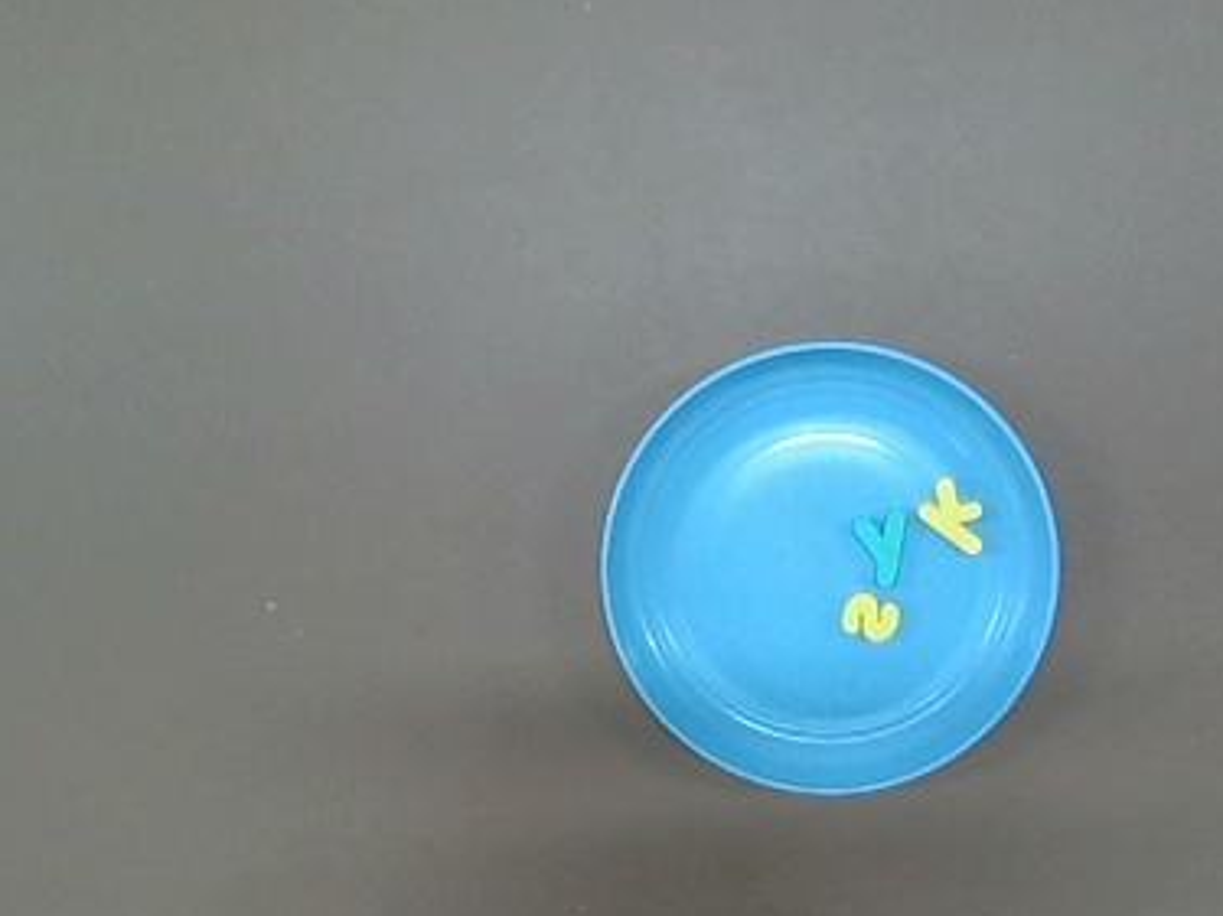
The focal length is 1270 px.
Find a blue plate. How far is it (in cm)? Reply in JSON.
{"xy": [826, 640], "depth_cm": 56.8}
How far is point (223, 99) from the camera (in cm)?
55.5
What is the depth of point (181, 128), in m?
0.558
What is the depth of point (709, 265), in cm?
55.7
